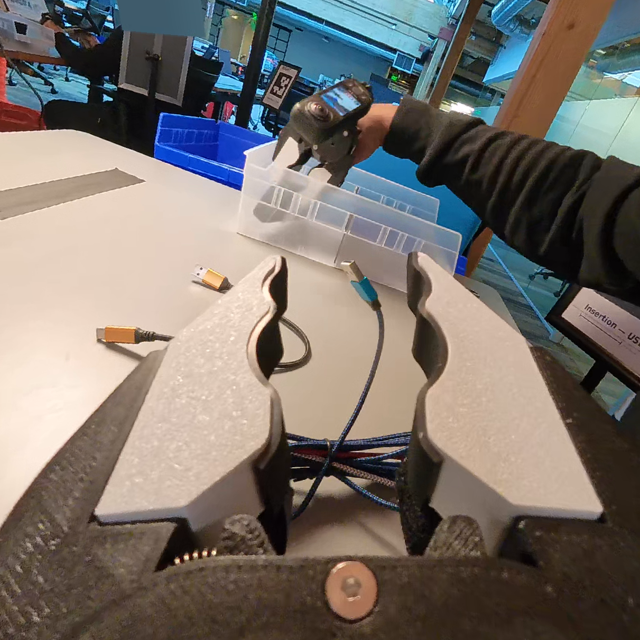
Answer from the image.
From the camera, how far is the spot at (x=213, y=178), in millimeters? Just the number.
778
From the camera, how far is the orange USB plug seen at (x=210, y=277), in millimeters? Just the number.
410
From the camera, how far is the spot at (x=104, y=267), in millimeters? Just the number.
387
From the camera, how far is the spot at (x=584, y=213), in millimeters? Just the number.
416
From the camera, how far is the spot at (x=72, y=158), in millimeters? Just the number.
595
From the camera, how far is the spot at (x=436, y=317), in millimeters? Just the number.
101
